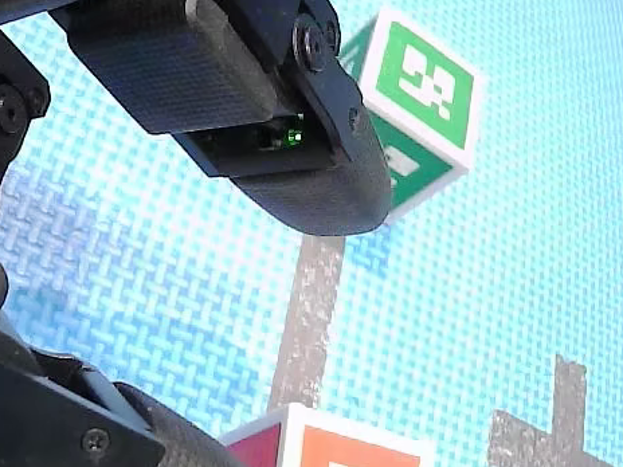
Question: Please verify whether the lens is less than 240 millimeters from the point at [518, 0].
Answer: no

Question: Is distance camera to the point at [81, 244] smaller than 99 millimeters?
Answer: no

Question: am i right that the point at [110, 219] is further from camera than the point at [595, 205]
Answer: no

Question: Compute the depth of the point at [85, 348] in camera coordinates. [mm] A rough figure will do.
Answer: 180

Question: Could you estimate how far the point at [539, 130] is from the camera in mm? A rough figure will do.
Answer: 300

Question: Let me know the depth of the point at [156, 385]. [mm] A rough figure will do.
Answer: 185

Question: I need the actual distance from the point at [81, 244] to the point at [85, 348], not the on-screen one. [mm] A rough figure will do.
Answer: 23

